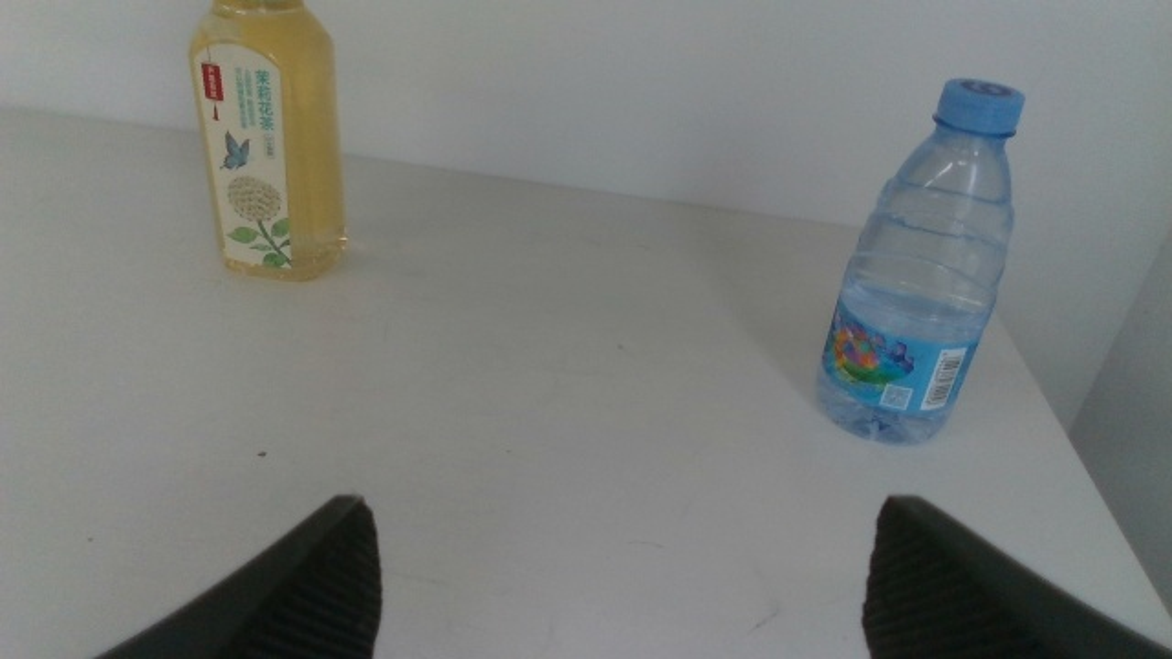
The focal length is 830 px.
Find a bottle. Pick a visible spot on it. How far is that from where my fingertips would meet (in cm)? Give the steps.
Where the fingertips would meet: pixel (631, 550), depth ≈ 11.9 cm
Bottle: pixel (925, 266), depth ≈ 35.7 cm
Ahead = object depth − fingertip depth = 35.7 − 11.9 = 23.8 cm
Right of the fingertips ≈ 13.9 cm
Down from the fingertips ≈ -5.9 cm
Straight-line distance = √(ahead² + right² + down²) = √(23.8² + 13.9² + (-5.9)²) = 28.2 cm
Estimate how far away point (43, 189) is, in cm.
54.0
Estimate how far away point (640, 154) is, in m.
0.621
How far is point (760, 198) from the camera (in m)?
0.629
